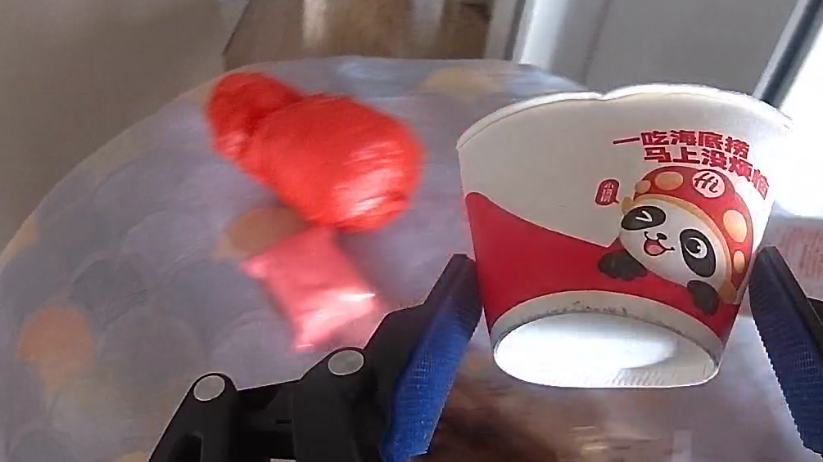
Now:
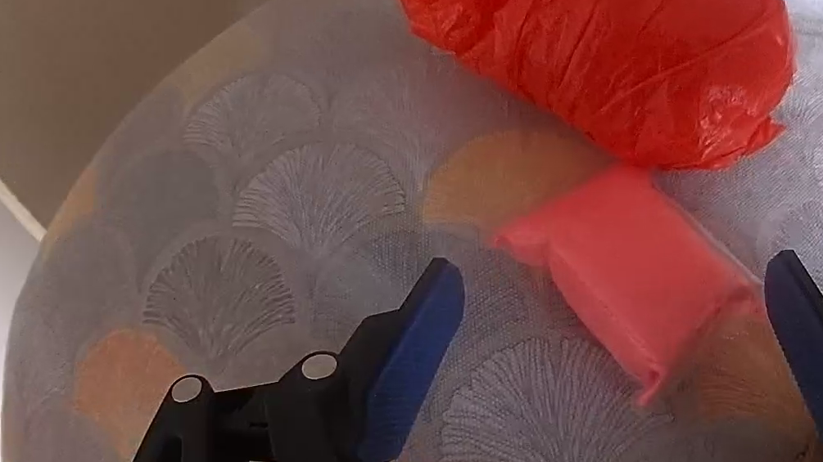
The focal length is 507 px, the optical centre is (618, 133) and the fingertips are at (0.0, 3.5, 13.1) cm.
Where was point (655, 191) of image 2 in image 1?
[329, 240]
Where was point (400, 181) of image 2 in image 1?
[209, 232]
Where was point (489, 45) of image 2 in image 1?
[251, 156]
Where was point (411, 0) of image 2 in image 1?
[216, 126]
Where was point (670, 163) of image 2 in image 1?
[340, 225]
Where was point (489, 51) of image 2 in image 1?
[251, 159]
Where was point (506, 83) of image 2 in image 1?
[259, 177]
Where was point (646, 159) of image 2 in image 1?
[321, 218]
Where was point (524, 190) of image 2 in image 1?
[270, 239]
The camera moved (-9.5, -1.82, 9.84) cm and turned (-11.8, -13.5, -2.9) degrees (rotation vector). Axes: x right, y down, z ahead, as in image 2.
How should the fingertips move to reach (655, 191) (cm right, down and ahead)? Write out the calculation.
Match in image 1: (329, 240)
Lens distortion: too large to triangulate
Depth by eye ≈ 13.9 cm
Right of the camera = (x - centre x) · depth / focal length = (655 - 618) · 13.9 / 507 = 1.0 cm
Down from the camera = (y - centre y) · depth / focal length = (191 - 133) · 13.9 / 507 = 1.6 cm
From the fingertips = (right, down, depth) - fingertips = (1.0, 1.6, 13.9) - (0.0, 3.5, 13.1) = (1.0, -1.9, 0.8) cm
Is that point where the fingertips would close? maybe
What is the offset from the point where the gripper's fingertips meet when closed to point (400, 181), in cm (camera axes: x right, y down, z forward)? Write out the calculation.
Match in image 1: (209, 232)
Lens distortion: too large to triangulate
Depth by eye ≈ 14.3 cm
Right of the camera ≈ -6.6 cm
Down from the camera ≈ 1.5 cm
From the fingertips = (right, down, depth) - fingertips = (-6.6, 1.5, 14.3) - (0.0, 3.5, 13.1) = (-6.6, -2.0, 1.2) cm
Is that point where the fingertips would close? no
